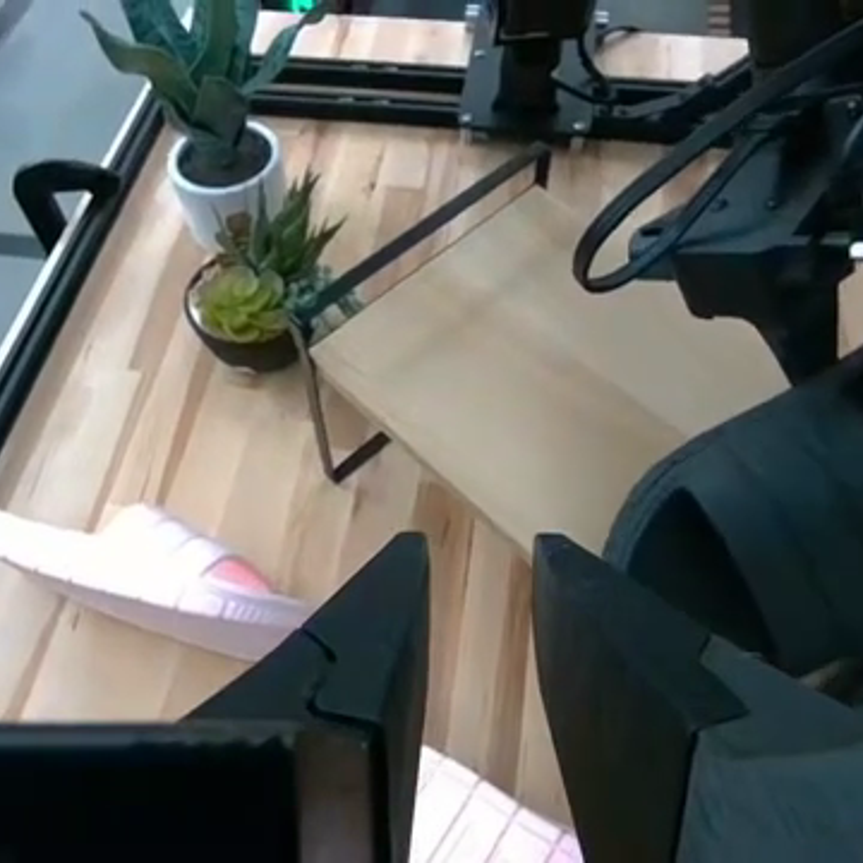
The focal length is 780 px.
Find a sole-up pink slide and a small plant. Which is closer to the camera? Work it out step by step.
Sole-up pink slide: pixel (142, 571), depth ≈ 43.3 cm
Small plant: pixel (243, 312), depth ≈ 56.1 cm
Comparison: 43.3 < 56.1
Closer: sole-up pink slide
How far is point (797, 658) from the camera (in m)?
0.302
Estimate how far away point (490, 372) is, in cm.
43.5
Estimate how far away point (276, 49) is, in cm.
56.8
